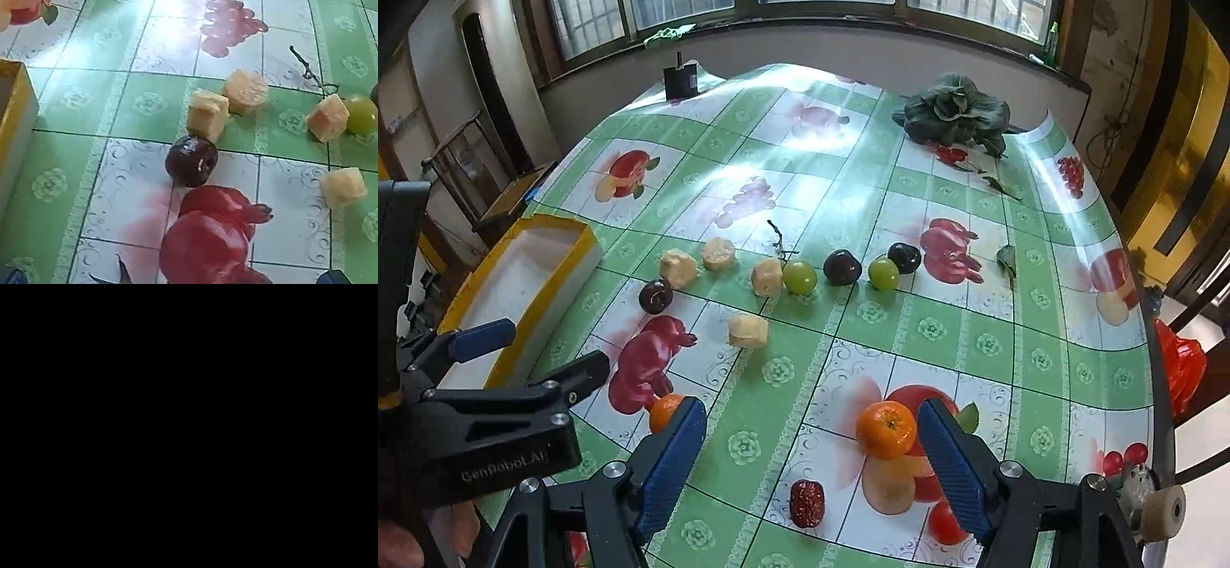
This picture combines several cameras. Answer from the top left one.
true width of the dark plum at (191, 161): 27 mm
